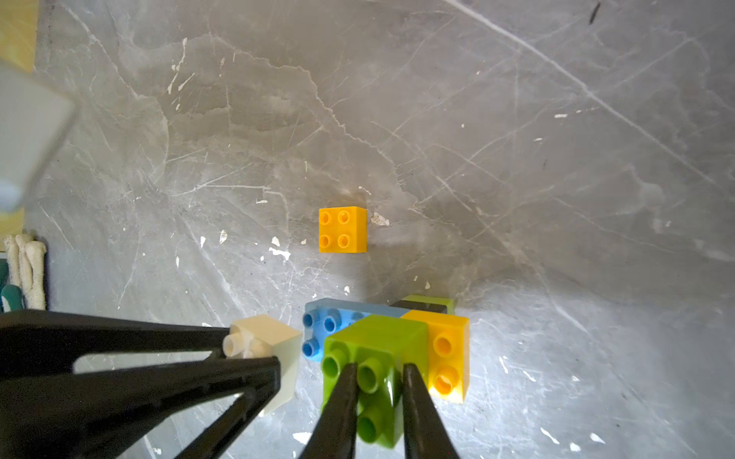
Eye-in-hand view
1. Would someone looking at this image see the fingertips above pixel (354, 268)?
no
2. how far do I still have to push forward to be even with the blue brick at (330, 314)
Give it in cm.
3.9
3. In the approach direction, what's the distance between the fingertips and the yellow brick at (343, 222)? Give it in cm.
9.4
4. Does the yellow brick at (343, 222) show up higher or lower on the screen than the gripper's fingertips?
higher
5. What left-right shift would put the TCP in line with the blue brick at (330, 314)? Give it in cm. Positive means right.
-2.5
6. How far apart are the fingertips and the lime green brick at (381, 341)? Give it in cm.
1.4
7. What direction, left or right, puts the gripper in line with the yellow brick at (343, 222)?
left
